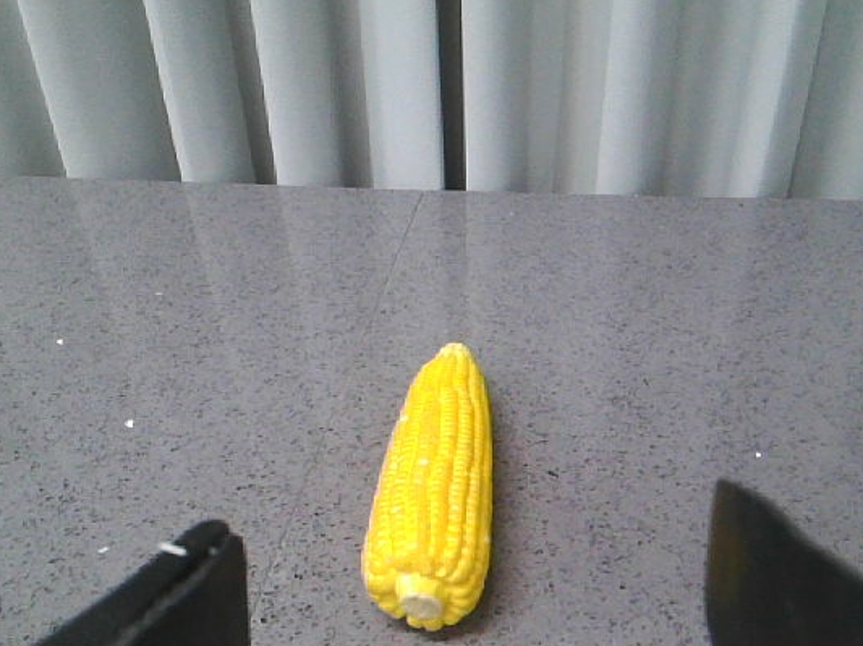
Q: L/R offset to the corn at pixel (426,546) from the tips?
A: 1.9 centimeters to the left
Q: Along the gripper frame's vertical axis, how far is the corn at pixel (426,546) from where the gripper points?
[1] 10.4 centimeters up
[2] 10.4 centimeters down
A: [2] 10.4 centimeters down
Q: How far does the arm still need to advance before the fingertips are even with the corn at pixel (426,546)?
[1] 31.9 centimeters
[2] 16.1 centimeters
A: [2] 16.1 centimeters
